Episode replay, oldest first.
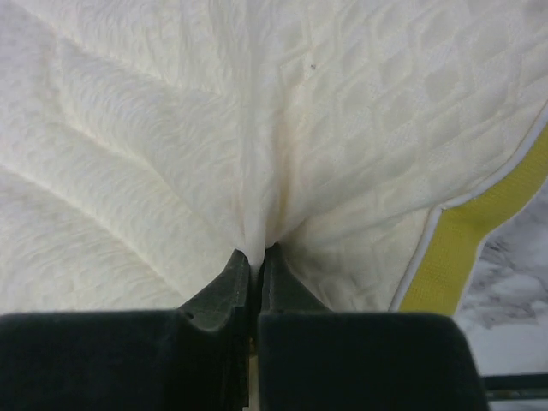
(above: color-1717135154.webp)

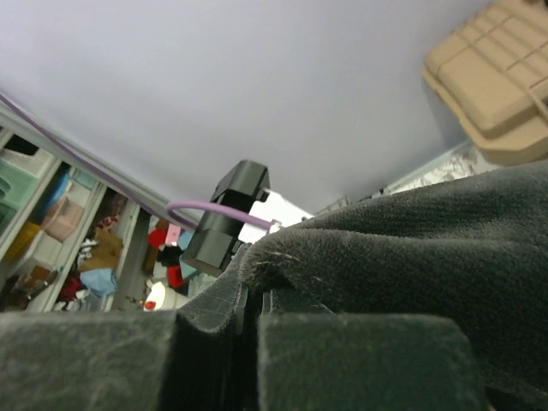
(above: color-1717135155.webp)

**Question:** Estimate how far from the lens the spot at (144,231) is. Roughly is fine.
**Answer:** Around 2.77 m.

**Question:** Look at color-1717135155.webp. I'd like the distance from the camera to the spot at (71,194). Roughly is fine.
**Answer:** Its depth is about 2.35 m.

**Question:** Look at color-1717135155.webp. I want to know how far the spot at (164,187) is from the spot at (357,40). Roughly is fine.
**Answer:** Looks like 0.48 m.

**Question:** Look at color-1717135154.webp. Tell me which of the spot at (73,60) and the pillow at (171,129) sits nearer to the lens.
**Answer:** I'd say the pillow at (171,129).

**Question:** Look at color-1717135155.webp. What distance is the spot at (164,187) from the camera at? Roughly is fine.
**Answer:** That's 0.72 m.

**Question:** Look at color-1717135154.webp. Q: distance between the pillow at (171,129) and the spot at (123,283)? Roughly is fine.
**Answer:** Estimated: 0.11 m.

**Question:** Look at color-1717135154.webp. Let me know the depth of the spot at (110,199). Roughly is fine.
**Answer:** Maybe 0.25 m.

